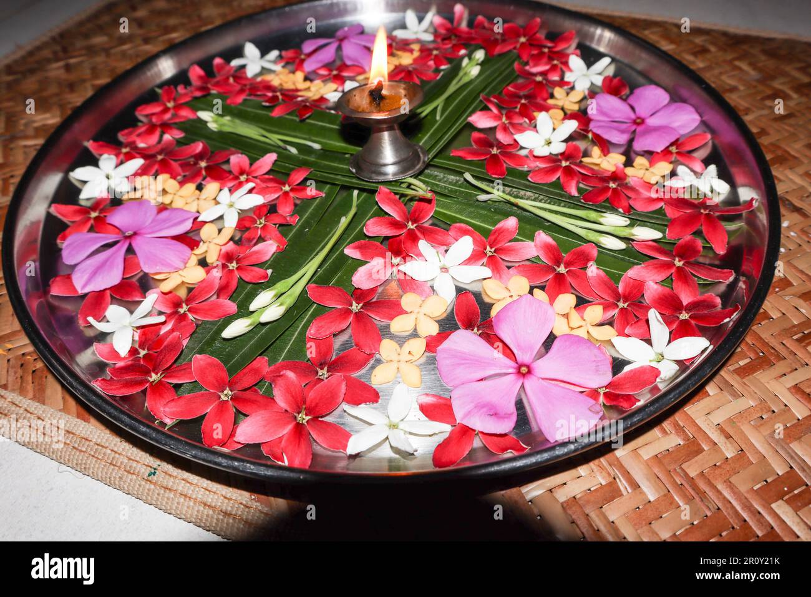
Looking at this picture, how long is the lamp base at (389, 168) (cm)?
I'd put the lamp base at (389, 168) at 2.8 cm.
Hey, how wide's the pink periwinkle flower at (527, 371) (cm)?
Just about 4.8 cm.
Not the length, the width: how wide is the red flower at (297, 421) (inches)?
Roughly 1.2 in.
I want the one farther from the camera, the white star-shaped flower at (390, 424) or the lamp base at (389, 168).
That would be the lamp base.
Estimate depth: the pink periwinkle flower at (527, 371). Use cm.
That's 22.1 cm.
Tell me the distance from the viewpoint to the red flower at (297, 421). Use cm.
21.7 cm from the camera.
